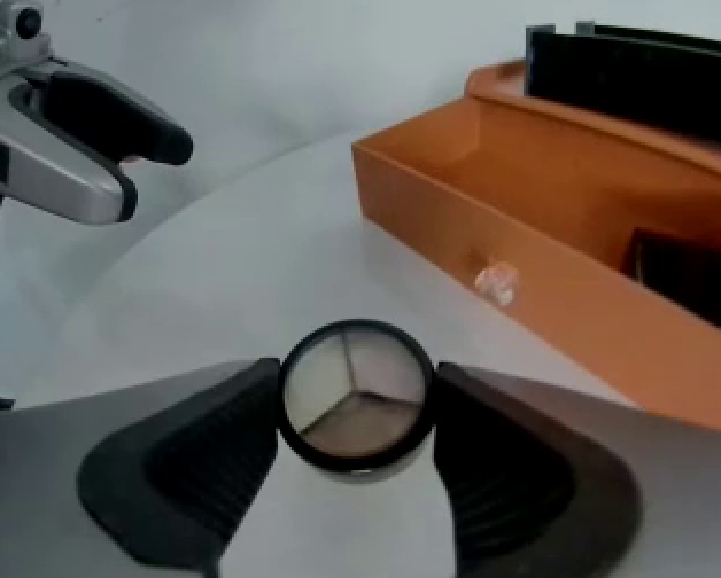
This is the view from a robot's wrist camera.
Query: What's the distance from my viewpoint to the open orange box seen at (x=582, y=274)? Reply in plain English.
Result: The scene depth at the open orange box seen at (x=582, y=274) is 12.3 cm.
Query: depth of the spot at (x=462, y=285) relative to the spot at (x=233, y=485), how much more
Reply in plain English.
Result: The range offset of the spot at (x=462, y=285) beyond the spot at (x=233, y=485) is 10.5 cm.
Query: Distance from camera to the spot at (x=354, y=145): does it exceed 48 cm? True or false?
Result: false
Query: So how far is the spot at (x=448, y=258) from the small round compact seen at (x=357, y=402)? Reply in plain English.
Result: Taking depth into account, the spot at (x=448, y=258) and the small round compact seen at (x=357, y=402) are 10.9 cm apart.
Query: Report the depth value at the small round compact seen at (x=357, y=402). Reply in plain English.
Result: Relative to the camera, the small round compact seen at (x=357, y=402) sits at a depth of 10.5 cm.
